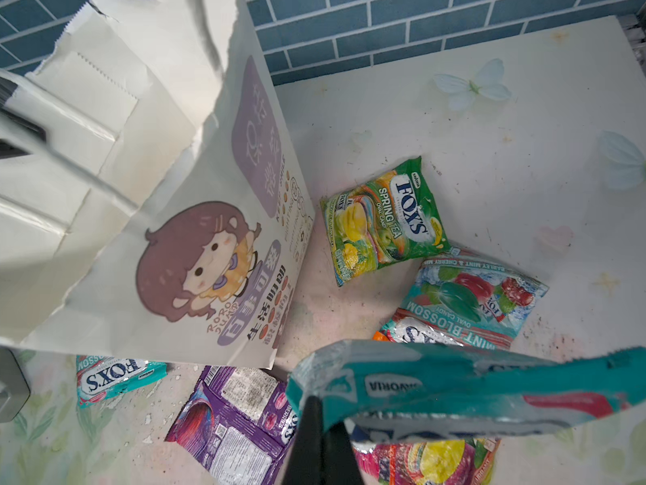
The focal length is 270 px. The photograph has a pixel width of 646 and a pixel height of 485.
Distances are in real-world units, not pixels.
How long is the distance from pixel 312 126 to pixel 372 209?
21.9 centimetres

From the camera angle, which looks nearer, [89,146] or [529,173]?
[89,146]

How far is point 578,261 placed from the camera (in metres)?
0.330

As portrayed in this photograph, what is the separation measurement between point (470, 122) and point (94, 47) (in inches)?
17.83

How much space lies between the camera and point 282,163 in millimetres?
225

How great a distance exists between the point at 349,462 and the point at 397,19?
1.890ft

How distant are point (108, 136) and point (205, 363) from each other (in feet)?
0.563

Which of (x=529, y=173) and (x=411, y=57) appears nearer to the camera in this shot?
(x=529, y=173)

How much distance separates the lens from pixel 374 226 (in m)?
0.362

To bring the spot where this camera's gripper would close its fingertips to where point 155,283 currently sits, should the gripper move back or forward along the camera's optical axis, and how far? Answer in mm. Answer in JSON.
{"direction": "forward", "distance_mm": 33}

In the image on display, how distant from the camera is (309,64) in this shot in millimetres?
543

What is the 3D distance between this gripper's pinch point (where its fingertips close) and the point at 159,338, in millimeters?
97

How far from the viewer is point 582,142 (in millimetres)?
381

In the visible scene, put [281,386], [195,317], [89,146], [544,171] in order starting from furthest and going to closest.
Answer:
[544,171] > [281,386] > [89,146] > [195,317]

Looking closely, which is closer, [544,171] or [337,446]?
[337,446]

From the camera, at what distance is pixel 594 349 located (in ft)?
0.971

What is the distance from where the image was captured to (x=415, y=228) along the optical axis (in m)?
0.351

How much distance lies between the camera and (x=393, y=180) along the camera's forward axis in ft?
1.227

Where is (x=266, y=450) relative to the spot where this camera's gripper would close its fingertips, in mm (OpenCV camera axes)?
(-62, 169, 210)

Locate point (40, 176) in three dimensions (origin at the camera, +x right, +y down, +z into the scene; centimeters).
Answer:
(-19.2, -4.1, 18.3)

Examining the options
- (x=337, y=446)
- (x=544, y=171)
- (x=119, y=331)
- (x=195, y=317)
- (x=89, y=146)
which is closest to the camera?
(x=337, y=446)

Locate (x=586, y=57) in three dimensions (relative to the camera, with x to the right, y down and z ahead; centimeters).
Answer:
(39.0, -25.6, 42.4)

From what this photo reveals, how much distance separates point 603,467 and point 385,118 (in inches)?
18.80

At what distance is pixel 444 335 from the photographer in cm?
29.7

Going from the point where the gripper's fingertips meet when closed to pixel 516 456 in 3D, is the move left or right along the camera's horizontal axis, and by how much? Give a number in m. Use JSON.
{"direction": "right", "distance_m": 0.202}

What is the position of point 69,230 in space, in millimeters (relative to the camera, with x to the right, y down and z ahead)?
(-190, -8, 200)

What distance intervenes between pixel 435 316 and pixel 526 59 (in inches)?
16.58
